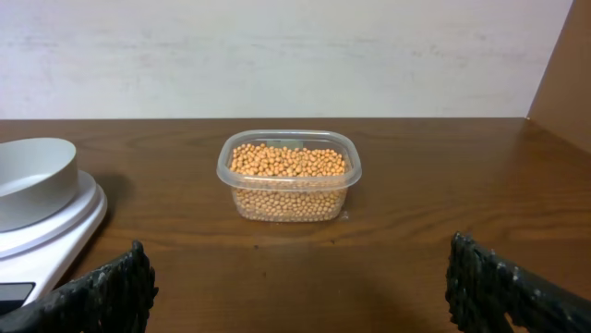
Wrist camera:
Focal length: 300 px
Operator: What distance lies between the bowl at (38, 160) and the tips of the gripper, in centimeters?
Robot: 36.3 cm.
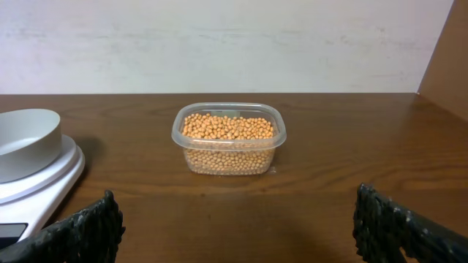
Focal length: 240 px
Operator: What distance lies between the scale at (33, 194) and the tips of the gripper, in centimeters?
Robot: 29.9 cm.
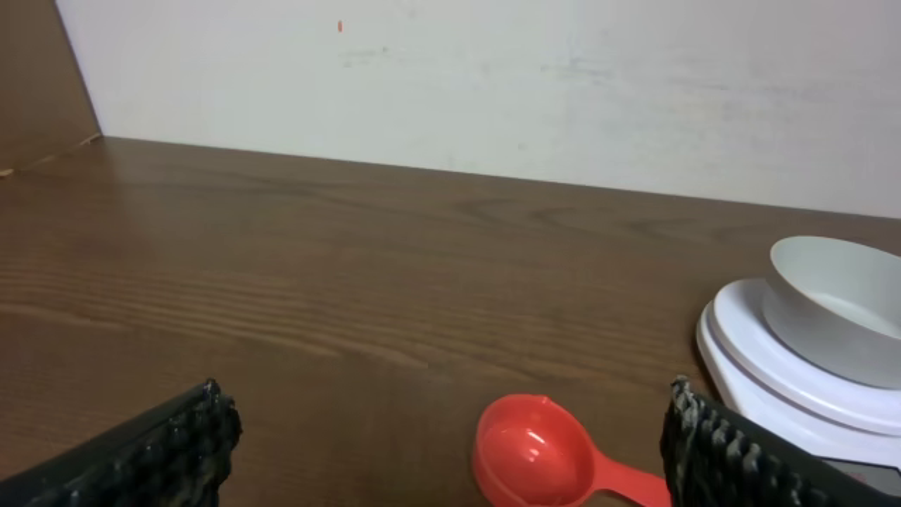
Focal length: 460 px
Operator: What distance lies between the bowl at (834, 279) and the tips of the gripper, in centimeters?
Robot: 35.9 cm.
